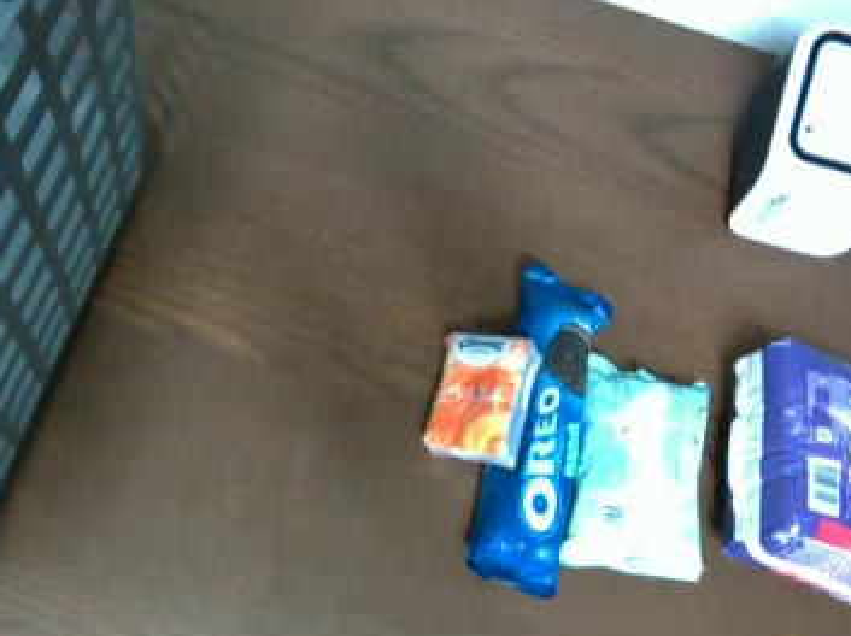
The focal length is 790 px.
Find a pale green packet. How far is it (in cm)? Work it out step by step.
Position in the image: (647, 413)
Edges: (630, 571), (654, 378)
Span in pixels = √((654 − 630)² + (571 − 378)²) = 194 px
Actual span ≈ 11.3 cm
Distance = focal length × actual span / span in pixels = 790 × 11.3 / 194 = 46.0 cm
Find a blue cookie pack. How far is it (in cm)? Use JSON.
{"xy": [529, 492], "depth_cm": 43.8}
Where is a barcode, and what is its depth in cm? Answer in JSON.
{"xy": [825, 470], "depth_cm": 43.0}
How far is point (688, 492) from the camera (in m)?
0.45
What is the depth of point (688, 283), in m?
0.52
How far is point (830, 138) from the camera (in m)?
0.48
